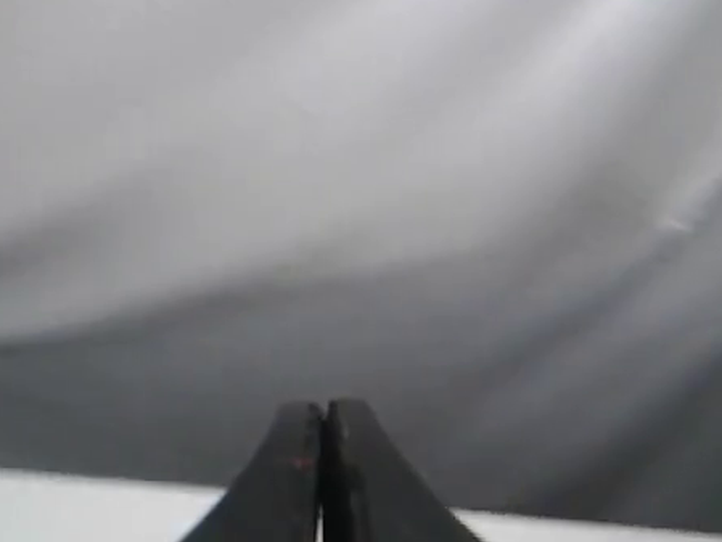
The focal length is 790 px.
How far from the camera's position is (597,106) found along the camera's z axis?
2.779 ft

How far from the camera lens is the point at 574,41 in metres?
0.796

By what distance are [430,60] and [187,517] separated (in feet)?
1.552

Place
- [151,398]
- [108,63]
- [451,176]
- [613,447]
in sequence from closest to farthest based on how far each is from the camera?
[108,63], [451,176], [151,398], [613,447]

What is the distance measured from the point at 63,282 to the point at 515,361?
57.4cm

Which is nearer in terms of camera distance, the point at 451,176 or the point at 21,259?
the point at 21,259

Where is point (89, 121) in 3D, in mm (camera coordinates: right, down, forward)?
(-244, -134, 703)

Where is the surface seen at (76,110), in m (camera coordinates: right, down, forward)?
(-0.252, -0.142, 0.694)

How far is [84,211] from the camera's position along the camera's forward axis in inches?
29.78

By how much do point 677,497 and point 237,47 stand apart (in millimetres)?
1044

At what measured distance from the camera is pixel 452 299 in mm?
961

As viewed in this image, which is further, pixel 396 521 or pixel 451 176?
pixel 451 176

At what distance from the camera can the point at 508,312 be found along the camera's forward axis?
0.995 m

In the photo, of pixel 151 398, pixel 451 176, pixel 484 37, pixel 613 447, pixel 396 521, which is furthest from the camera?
pixel 613 447

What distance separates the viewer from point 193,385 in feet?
3.088

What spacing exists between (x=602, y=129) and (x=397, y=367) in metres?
0.374

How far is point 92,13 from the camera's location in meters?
0.649

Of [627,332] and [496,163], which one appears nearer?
[496,163]

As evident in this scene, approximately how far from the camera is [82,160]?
723mm

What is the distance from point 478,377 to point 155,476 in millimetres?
447

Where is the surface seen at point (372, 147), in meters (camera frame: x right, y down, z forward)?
(0.011, -0.126, 0.804)

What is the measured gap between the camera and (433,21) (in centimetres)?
74.4

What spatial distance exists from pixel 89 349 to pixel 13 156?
25.1cm
